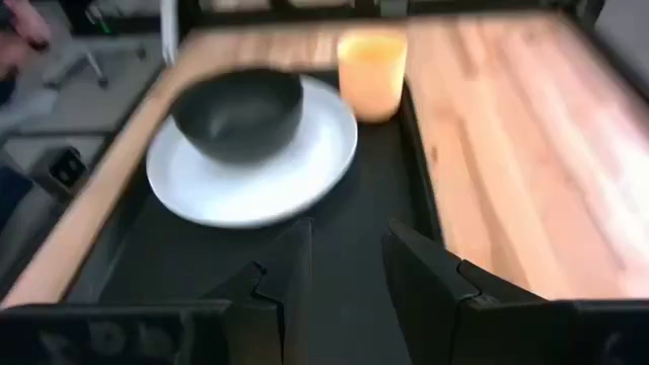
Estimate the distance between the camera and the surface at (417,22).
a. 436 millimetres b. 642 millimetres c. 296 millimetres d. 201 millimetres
b.

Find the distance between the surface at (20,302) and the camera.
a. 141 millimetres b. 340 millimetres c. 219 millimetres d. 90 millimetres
b.

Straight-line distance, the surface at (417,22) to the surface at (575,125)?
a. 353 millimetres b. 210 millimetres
a.

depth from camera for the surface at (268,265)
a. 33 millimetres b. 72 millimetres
b.

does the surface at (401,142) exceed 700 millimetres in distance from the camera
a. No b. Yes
a.

